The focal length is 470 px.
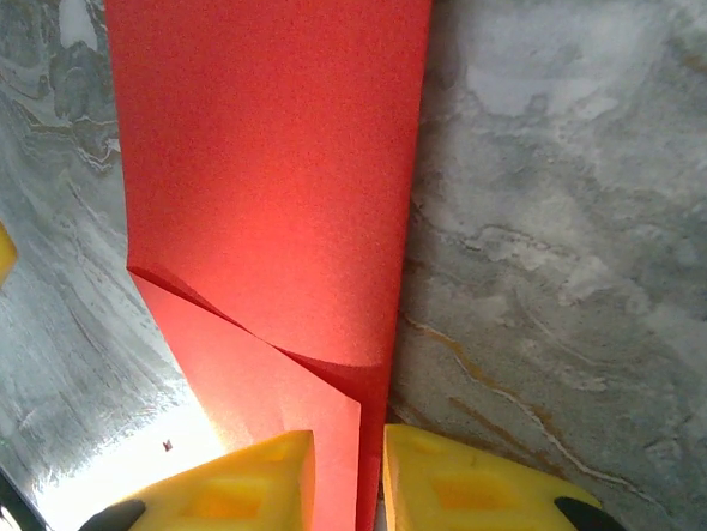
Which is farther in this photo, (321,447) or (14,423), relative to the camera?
(14,423)

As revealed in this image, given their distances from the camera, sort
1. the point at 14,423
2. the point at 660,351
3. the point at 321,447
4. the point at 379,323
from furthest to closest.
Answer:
the point at 14,423 → the point at 321,447 → the point at 379,323 → the point at 660,351

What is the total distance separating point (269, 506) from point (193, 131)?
85 mm

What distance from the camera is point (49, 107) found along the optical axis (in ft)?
0.509

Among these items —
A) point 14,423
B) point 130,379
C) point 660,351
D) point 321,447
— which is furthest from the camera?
point 14,423

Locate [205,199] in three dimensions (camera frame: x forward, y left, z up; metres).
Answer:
(0.115, 0.036, 0.016)

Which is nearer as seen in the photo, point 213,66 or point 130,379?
point 213,66

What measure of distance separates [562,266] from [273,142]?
6.0cm

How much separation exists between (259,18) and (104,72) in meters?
0.066

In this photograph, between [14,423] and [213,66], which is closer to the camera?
[213,66]

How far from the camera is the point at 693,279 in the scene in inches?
2.40

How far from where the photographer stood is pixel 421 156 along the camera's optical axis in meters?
0.080

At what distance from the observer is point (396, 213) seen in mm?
83

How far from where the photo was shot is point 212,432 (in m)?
0.143

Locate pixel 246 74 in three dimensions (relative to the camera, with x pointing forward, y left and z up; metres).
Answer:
(0.096, 0.022, 0.039)

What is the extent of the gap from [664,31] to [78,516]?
0.319 m

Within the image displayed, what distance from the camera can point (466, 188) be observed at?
7.6 cm

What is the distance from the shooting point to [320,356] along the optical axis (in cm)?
10.3

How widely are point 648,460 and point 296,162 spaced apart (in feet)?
0.257

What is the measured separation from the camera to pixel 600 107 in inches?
2.46

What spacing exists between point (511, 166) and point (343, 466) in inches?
3.00

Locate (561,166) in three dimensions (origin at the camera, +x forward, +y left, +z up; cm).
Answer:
(6.7, -3.0, 1.4)

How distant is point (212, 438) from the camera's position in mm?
143
